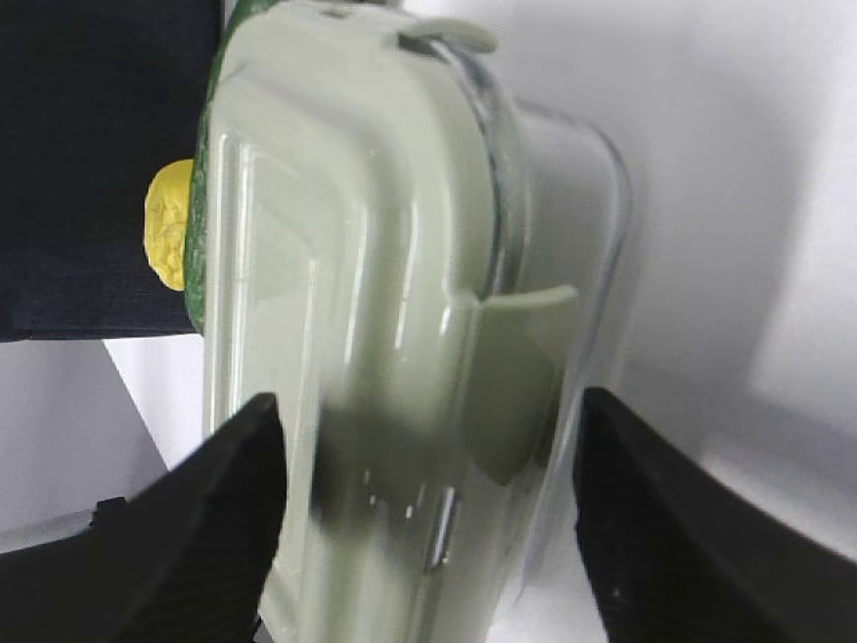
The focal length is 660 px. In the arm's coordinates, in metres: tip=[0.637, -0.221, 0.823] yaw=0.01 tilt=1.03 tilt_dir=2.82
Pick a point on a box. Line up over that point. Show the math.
Box: at (403, 323)
Going straight down, the gripper lands at: (425, 435)
Gap right in the image ≈ 0.017 m, after correcting for the viewing angle (in raw pixels, the point is left of the landing spot)
Gap up in the image ≈ 0.025 m
Image right, in the arm's axes = (cos(yaw), sin(yaw)) = (cos(0.01), sin(0.01)) = (1.000, 0.010)
Image up, in the arm's axes = (-sin(yaw), cos(yaw)) = (-0.010, 1.000)
Move = gap right × image right + gap up × image up = 0.017 × (1.000, 0.010) + 0.025 × (-0.010, 1.000) = (0.017, 0.025) m
Goal = tip + move = (0.637, -0.221) + (0.017, 0.025) = (0.654, -0.196) m
Distance to move = √(0.017² + 0.025²) = 0.030 m
Lined up before moving (within 0.02 m)? 0.030 ≥ 0.02, so no
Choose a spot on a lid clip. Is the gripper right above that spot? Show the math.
Lid clip: at (516, 382)
Going straight down, the gripper lands at: (425, 435)
Gap right in the image ≈ 0.025 m
Gap up in the image ≈ 0.016 m
Image right, in the arm's axes = (cos(yaw), sin(yaw)) = (cos(0.01), sin(0.01)) = (1.000, 0.010)
Image up, in the arm's axes = (-sin(yaw), cos(yaw)) = (-0.010, 1.000)
Move = gap right × image right + gap up × image up = 0.025 × (1.000, 0.010) + 0.016 × (-0.010, 1.000) = (0.025, 0.016) m
Goal = tip + move = (0.637, -0.221) + (0.025, 0.016) = (0.662, -0.205) m
Distance to move = √(0.025² + 0.016²) = 0.030 m
Lined up (within 0.02 m)? 0.030 ≥ 0.02, so no
